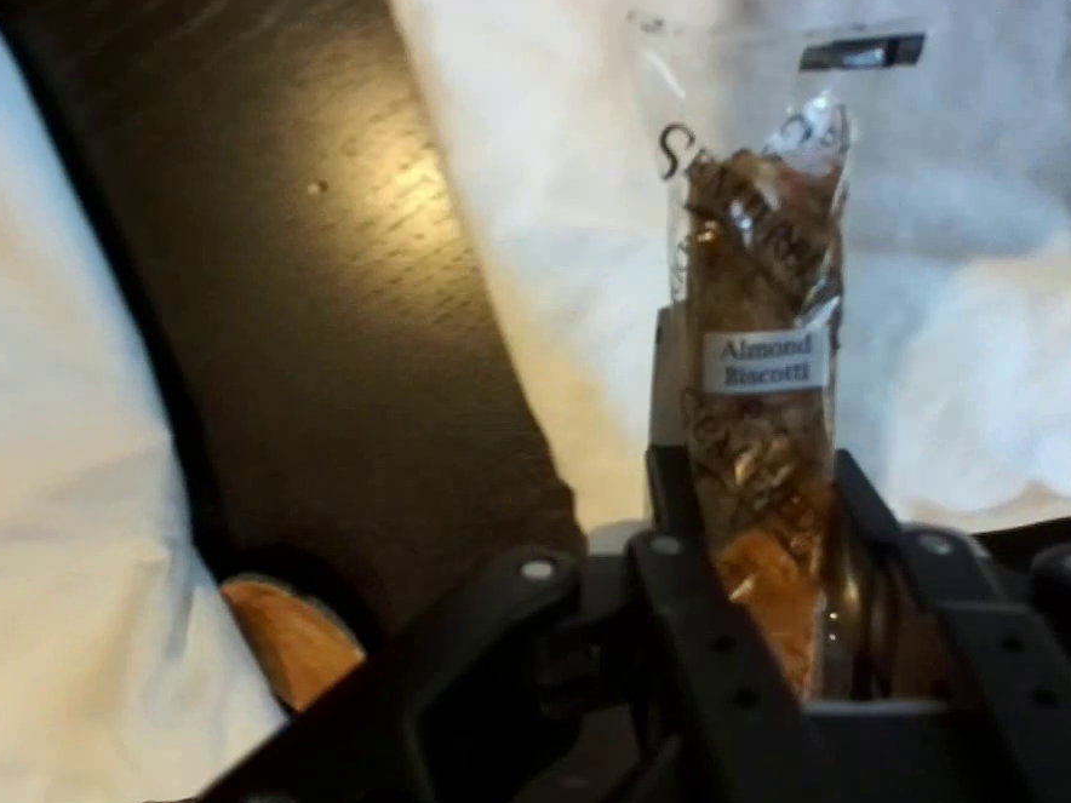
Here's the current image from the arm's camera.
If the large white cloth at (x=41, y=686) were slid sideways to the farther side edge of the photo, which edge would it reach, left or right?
Right
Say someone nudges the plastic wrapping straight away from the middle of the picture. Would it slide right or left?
Right
